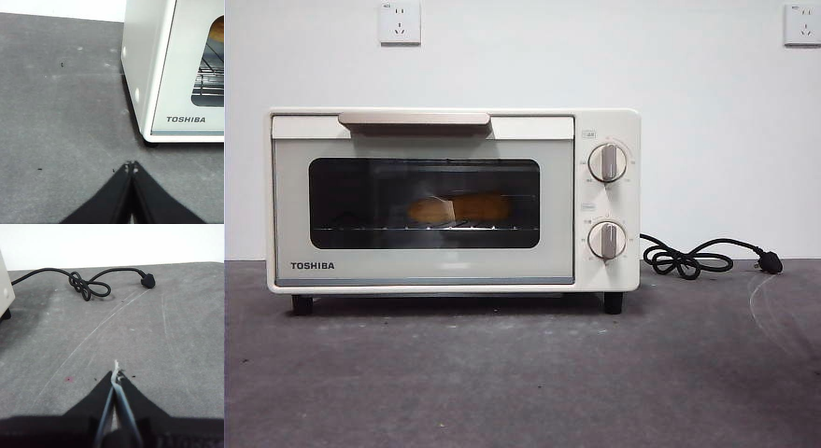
**Of pixel (164, 32) and pixel (69, 146), which sits deeper in the scene? Reply in plain English.**
Pixel (69, 146).

**please estimate depth for pixel (142, 222)
No need to be exact. Reply in plain English.**
9 centimeters.

**I'm trying to figure out if pixel (12, 102) or pixel (205, 45) is closer to the camera. Which? Reply in plain English.**
Pixel (205, 45) is closer to the camera.

**How much distance separates the camera from pixel (62, 150)? No need to be exact. Reply in plain English.**
About 30 centimeters.

**dist pixel (12, 102) to pixel (69, 146)? No need to be exact. Reply in plain English.**
Approximately 12 centimeters.

**need distance pixel (142, 222) to pixel (164, 32)
No need to be exact. Reply in plain English.**
I get 17 centimeters.

**Pixel (28, 56) is how far from the camera? No need to be exact. Reply in plain English.**
The depth is 49 centimeters.

**Distance from pixel (62, 150) to pixel (205, 45)? No need to be exact. Reply in plain English.**
18 centimeters

